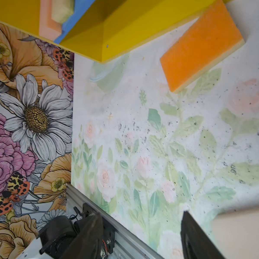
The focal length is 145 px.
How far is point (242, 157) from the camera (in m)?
0.20
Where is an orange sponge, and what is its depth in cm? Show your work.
Location: (200, 47)
Edges: (185, 31), (212, 67)
Apparent size = √((212 - 185)² + (67 - 31)²) = 45 px
Actual size ≈ 7.3 cm
Distance = focal length · actual size / apparent size = 145 · 7.3 / 45 = 23.5 cm
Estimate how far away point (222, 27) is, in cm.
19.8
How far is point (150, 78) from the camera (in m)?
0.32
